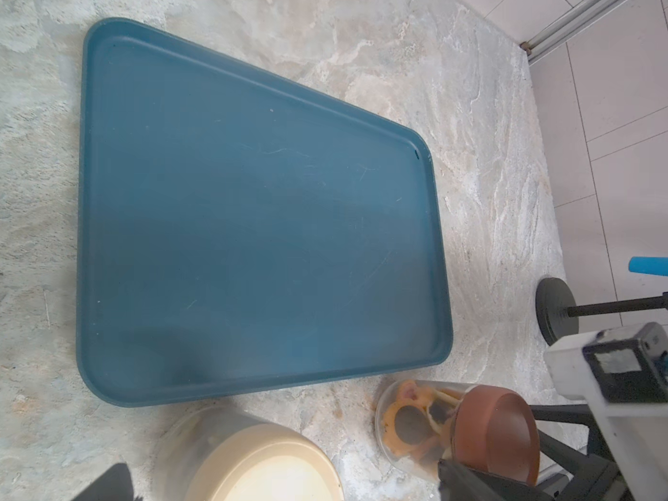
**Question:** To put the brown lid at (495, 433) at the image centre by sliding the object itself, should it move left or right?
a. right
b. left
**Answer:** b.

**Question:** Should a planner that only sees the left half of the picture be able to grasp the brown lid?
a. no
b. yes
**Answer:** a.

